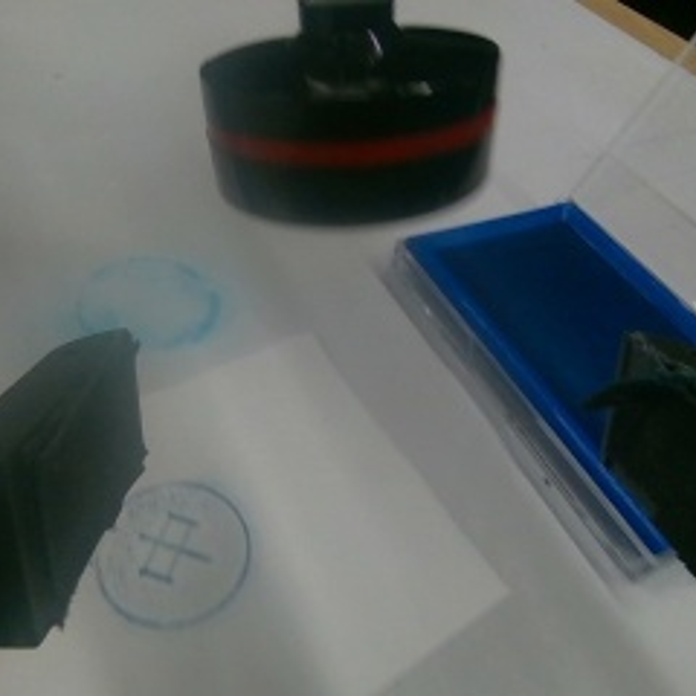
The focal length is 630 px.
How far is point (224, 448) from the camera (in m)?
0.187
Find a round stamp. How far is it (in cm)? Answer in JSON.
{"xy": [172, 558], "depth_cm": 16.4}
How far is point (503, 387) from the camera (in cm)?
20.5
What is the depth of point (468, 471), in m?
0.192
